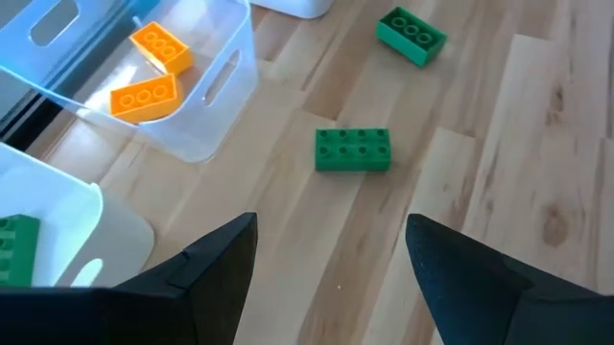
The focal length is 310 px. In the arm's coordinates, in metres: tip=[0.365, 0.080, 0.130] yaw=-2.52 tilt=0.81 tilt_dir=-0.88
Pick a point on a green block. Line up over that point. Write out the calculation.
Green block: at (352, 149)
Where the gripper would land: (337, 283)
Error right in the image ≈ 0.017 m
Error up in the image ≈ 0.105 m
Image right, in the arm's axes = (cos(yaw), sin(yaw)) = (cos(-2.52), sin(-2.52)) = (-0.813, -0.582)
Image up, in the arm's axes = (-sin(yaw), cos(yaw)) = (0.582, -0.813)
Move = error right · image right + error up · image up = 0.017 · (-0.813, -0.582) + 0.105 · (0.582, -0.813) = (0.047, -0.095) m
New position = tip + move = (0.365, 0.080) + (0.047, -0.095) = (0.412, -0.015) m
Length of the move = √(0.047² + (-0.095)²) = 0.106 m
Lined up before moving (within 0.02 m)? 0.106 ≥ 0.02, so no
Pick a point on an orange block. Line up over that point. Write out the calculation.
Orange block: at (167, 53)
Where the gripper would land: (337, 283)
Error right in the image ≈ -0.170 m
Error up in the image ≈ 0.229 m
Image right, in the arm's axes = (cos(yaw), sin(yaw)) = (cos(-2.52), sin(-2.52)) = (-0.813, -0.582)
Image up, in the arm's axes = (-sin(yaw), cos(yaw)) = (0.582, -0.813)
Move = error right · image right + error up · image up = -0.170 · (-0.813, -0.582) + 0.229 · (0.582, -0.813) = (0.271, -0.087) m
New position = tip + move = (0.365, 0.080) + (0.271, -0.087) = (0.636, -0.007) m
Length of the move = √(0.271² + (-0.087)²) = 0.285 m
Lined up before moving (within 0.02 m)? 0.285 ≥ 0.02, so no
